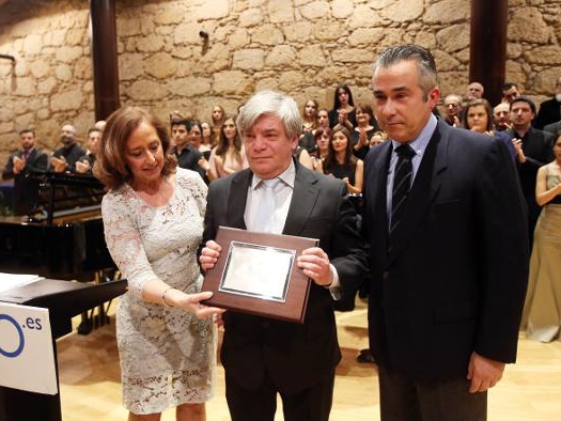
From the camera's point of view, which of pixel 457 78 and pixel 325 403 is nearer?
pixel 325 403

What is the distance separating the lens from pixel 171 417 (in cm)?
295

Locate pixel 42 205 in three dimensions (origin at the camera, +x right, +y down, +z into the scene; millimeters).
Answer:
(-2014, -41, 4529)

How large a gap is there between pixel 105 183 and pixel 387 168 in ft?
3.33

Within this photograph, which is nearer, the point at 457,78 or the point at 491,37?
the point at 491,37

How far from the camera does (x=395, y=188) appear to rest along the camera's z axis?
5.14 ft

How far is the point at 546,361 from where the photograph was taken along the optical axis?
142 inches

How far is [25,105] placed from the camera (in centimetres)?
1031

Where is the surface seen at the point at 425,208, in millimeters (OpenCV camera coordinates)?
(402, -4, 1488)

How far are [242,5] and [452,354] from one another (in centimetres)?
771

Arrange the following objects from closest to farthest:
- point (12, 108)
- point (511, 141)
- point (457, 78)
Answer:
point (511, 141) < point (457, 78) < point (12, 108)

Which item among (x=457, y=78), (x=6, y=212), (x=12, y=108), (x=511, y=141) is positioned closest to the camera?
(x=511, y=141)

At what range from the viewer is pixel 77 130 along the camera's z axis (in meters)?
9.84

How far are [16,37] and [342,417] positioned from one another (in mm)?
10050

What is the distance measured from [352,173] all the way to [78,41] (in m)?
6.97

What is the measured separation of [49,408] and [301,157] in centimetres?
307

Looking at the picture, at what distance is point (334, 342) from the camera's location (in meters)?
1.72

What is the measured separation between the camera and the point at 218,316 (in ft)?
5.67

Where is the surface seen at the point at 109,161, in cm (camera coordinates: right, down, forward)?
(-61, -17, 191)

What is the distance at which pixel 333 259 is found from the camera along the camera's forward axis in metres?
1.62

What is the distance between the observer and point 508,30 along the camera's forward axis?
671 centimetres

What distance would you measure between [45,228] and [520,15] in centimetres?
601

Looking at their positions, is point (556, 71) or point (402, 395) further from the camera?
point (556, 71)
